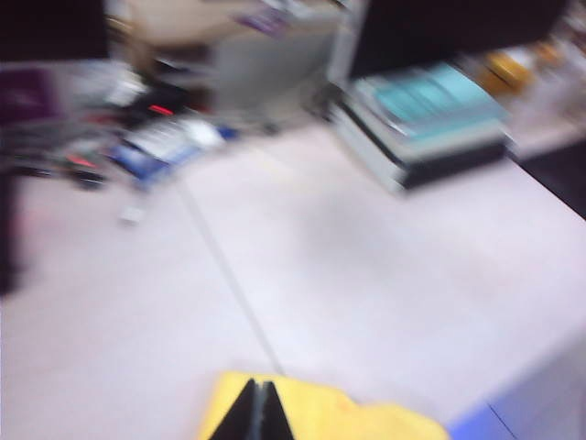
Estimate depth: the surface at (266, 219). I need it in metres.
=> approx. 0.632m
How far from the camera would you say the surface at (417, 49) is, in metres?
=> approx. 0.607m
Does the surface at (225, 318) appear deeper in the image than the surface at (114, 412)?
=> yes
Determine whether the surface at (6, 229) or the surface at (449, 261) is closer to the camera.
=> the surface at (6, 229)
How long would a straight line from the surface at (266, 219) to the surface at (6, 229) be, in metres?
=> approx. 0.335m
